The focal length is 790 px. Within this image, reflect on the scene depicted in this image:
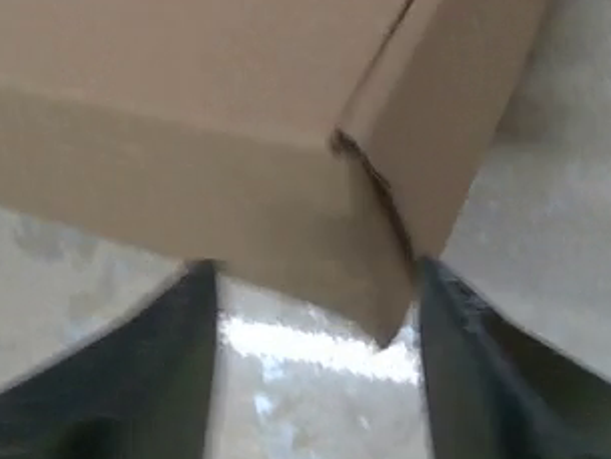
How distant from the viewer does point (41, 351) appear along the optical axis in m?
0.407

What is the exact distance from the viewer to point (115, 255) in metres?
0.379

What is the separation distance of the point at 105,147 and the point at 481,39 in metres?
0.087

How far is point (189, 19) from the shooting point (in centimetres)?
16.6

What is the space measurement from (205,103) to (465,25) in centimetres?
5.7

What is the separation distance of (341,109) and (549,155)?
0.158 m

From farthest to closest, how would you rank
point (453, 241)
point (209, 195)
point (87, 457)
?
point (453, 241) > point (209, 195) > point (87, 457)

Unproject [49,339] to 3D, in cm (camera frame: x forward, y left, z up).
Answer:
(40.4, 12.9, -5.5)

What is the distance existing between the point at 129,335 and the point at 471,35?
4.04 inches

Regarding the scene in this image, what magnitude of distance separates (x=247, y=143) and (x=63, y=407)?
7.5 centimetres

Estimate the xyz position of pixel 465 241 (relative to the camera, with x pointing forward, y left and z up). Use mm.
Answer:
(292, -59, -4)

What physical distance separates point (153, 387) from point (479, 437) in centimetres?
3.5

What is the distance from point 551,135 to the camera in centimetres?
27.4

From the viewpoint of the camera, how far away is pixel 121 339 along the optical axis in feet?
0.329

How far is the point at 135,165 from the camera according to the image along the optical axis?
173mm

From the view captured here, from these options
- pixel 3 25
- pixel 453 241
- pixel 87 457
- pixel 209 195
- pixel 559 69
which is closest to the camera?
pixel 87 457

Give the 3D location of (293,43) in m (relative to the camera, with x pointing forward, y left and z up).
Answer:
(0.152, 0.002, 0.036)

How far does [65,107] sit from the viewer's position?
171 millimetres

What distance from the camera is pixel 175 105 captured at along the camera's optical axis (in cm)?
15.3

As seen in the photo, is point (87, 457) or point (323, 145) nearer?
point (87, 457)

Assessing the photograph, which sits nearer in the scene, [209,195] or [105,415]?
[105,415]

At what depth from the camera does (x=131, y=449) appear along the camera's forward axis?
0.076 meters

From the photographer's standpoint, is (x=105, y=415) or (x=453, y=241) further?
(x=453, y=241)
